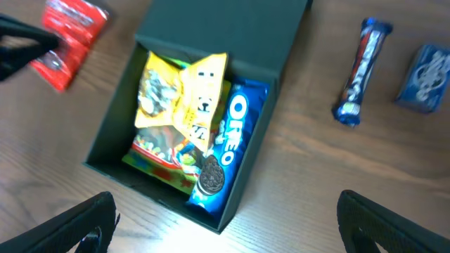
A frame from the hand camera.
Planning a pinch grasp: is the Oreo pack at [223, 155] narrower than the 7 cm finger gap? Answer: yep
How much length does the Oreo pack at [223, 155] have? Answer: 16.4 cm
